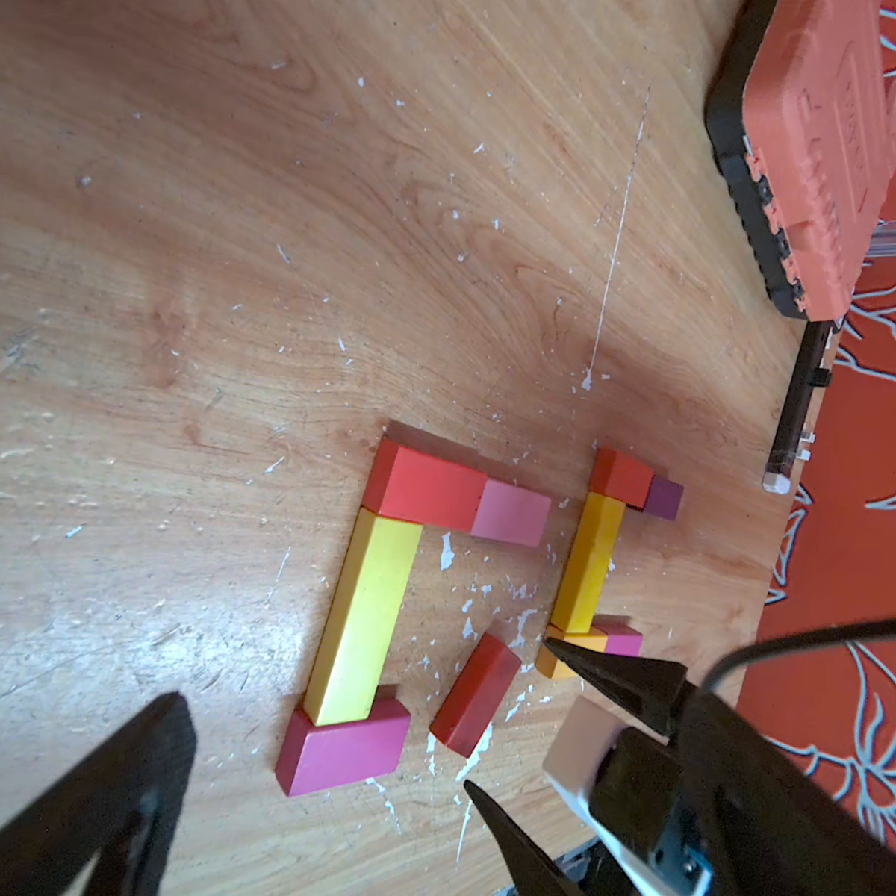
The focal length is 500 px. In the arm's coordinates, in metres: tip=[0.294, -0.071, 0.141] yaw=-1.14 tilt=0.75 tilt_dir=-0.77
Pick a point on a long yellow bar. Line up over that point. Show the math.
Long yellow bar: pixel (364, 620)
Going straight down, the gripper lands at: (217, 521)
Gap right in the picture ≈ 0.054 m
Gap up in the picture ≈ -0.055 m
Picture right, in the arm's axes = (cos(yaw), sin(yaw)) = (cos(-1.14), sin(-1.14)) = (0.418, -0.909)
Picture up, in the arm's axes = (-sin(yaw), cos(yaw)) = (0.909, 0.418)
Move = gap right · picture right + gap up · picture up = 0.054 · (0.418, -0.909) + (-0.055) · (0.909, 0.418) = (-0.027, -0.072) m
New position = tip + move = (0.294, -0.071) + (-0.027, -0.072) = (0.267, -0.143) m
Length of the move = √((-0.027)² + (-0.072)²) = 0.077 m
Lined up already (within 0.02 m)? 0.077 ≥ 0.02, so no
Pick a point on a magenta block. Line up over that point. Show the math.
Magenta block: pixel (341, 744)
Going straight down, the gripper lands at: (217, 521)
Gap right in the picture ≈ 0.040 m
Gap up in the picture ≈ -0.107 m
Picture right, in the arm's axes = (cos(yaw), sin(yaw)) = (cos(-1.14), sin(-1.14)) = (0.418, -0.909)
Picture up, in the arm's axes = (-sin(yaw), cos(yaw)) = (0.909, 0.418)
Move = gap right · picture right + gap up · picture up = 0.040 · (0.418, -0.909) + (-0.107) · (0.909, 0.418) = (-0.081, -0.081) m
New position = tip + move = (0.294, -0.071) + (-0.081, -0.081) = (0.213, -0.152) m
Length of the move = √((-0.081)² + (-0.081)²) = 0.115 m
Lined up already (within 0.02 m)? 0.115 ≥ 0.02, so no
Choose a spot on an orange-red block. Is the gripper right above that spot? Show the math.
Orange-red block: pixel (428, 487)
Going straight down, the gripper lands at: (217, 521)
Gap right in the picture ≈ 0.090 m
Gap up in the picture ≈ -0.004 m
Picture right, in the arm's axes = (cos(yaw), sin(yaw)) = (cos(-1.14), sin(-1.14)) = (0.418, -0.909)
Picture up, in the arm's axes = (-sin(yaw), cos(yaw)) = (0.909, 0.418)
Move = gap right · picture right + gap up · picture up = 0.090 · (0.418, -0.909) + (-0.004) · (0.909, 0.418) = (0.034, -0.083) m
New position = tip + move = (0.294, -0.071) + (0.034, -0.083) = (0.328, -0.154) m
Length of the move = √(0.034² + (-0.083)²) = 0.090 m
Lined up (within 0.02 m)? 0.090 ≥ 0.02, so no
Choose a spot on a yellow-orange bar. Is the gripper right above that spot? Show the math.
Yellow-orange bar: pixel (586, 563)
Going straight down, the gripper lands at: (217, 521)
Gap right in the picture ≈ 0.225 m
Gap up in the picture ≈ -0.083 m
Picture right, in the arm's axes = (cos(yaw), sin(yaw)) = (cos(-1.14), sin(-1.14)) = (0.418, -0.909)
Picture up, in the arm's axes = (-sin(yaw), cos(yaw)) = (0.909, 0.418)
Move = gap right · picture right + gap up · picture up = 0.225 · (0.418, -0.909) + (-0.083) · (0.909, 0.418) = (0.019, -0.239) m
New position = tip + move = (0.294, -0.071) + (0.019, -0.239) = (0.313, -0.310) m
Length of the move = √(0.019² + (-0.239)²) = 0.240 m
Lined up (within 0.02 m)? 0.240 ≥ 0.02, so no
